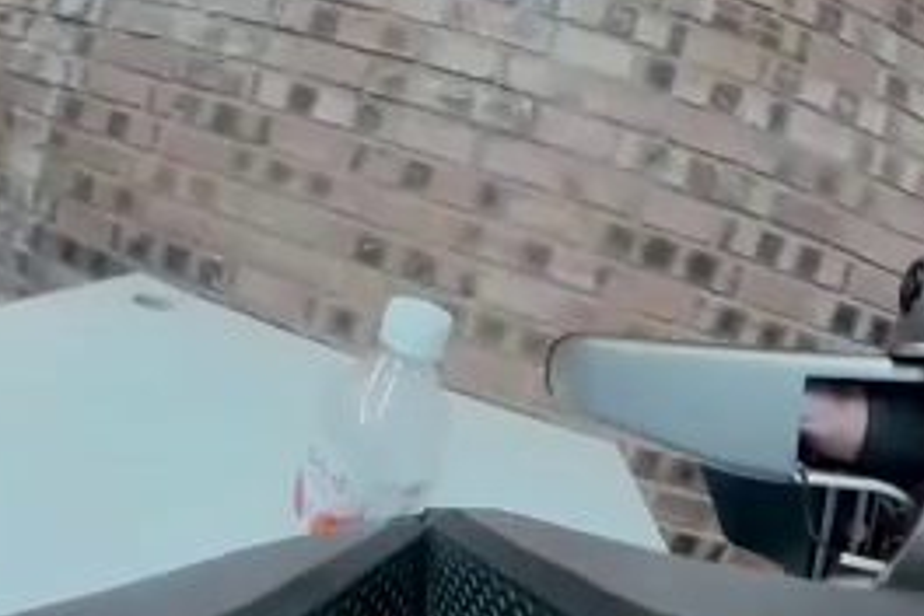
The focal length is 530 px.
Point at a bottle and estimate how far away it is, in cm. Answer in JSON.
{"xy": [379, 428], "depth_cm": 22.5}
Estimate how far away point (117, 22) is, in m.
0.810
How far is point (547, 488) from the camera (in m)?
0.552
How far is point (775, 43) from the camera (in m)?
0.648
